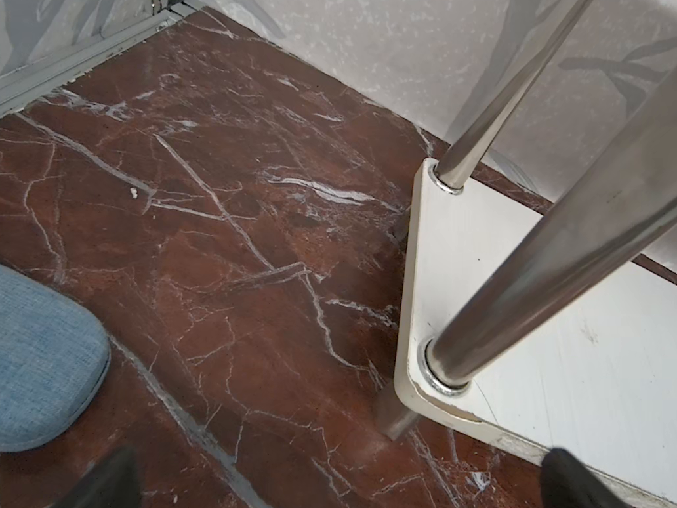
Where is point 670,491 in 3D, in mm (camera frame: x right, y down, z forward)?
(177, 118, 241)

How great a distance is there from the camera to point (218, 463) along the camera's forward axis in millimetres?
226

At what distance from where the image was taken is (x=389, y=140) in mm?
481

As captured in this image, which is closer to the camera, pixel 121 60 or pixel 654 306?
pixel 654 306

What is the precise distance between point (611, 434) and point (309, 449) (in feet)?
0.547

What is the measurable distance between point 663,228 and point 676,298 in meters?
0.306

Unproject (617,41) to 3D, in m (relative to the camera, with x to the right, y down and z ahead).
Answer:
(0.301, -0.215, 0.458)

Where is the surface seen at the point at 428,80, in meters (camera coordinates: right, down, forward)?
(0.110, -0.200, 0.529)

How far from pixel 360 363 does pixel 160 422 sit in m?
0.123

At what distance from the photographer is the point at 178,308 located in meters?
0.266

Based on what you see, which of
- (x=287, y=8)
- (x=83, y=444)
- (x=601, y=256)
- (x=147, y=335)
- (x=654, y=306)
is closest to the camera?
(x=601, y=256)

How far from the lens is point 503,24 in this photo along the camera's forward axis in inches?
18.60

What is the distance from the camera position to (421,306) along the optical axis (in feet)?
0.821

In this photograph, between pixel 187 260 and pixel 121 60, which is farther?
pixel 121 60

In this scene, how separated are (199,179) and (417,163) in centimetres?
24.2

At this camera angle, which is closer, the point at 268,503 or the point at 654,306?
the point at 268,503

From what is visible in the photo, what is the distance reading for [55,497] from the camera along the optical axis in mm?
193

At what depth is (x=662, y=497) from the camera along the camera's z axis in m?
0.237

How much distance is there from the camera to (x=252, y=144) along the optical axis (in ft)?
1.256

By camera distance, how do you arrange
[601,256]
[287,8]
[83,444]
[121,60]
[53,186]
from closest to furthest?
[601,256] → [83,444] → [53,186] → [121,60] → [287,8]

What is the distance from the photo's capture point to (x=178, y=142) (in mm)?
349

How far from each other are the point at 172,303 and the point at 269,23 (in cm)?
40.0

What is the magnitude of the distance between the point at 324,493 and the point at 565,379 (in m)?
0.150
